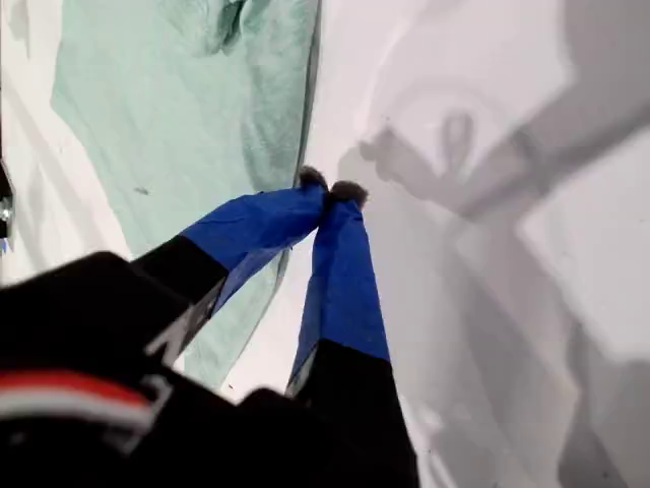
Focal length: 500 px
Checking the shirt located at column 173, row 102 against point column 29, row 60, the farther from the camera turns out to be point column 29, row 60.
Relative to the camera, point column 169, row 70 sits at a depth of 264mm.
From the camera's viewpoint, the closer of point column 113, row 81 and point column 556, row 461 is point column 556, row 461.
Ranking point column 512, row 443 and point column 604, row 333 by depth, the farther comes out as point column 512, row 443.
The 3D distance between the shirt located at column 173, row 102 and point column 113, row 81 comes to 72mm.
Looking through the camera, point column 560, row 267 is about 143mm away.
